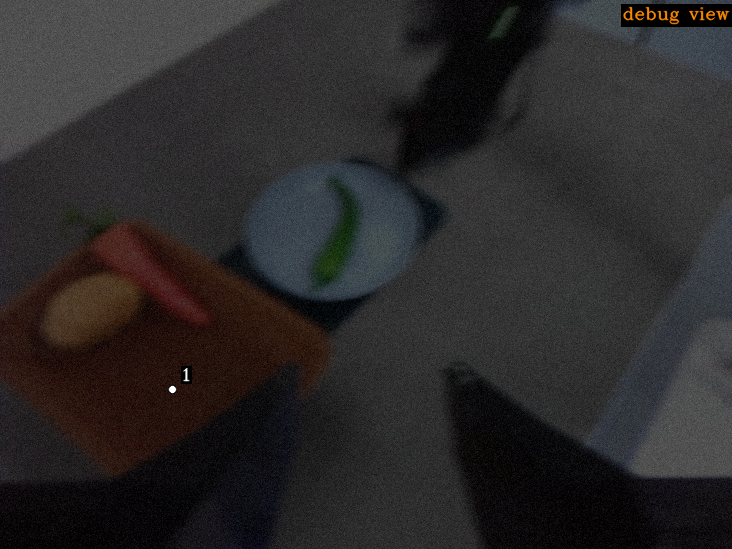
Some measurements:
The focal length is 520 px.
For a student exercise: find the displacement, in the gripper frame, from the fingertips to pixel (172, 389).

To get to pixel (172, 389): 19.5 centimeters to the left, 20.8 centimeters down and 31.8 centimeters forward.

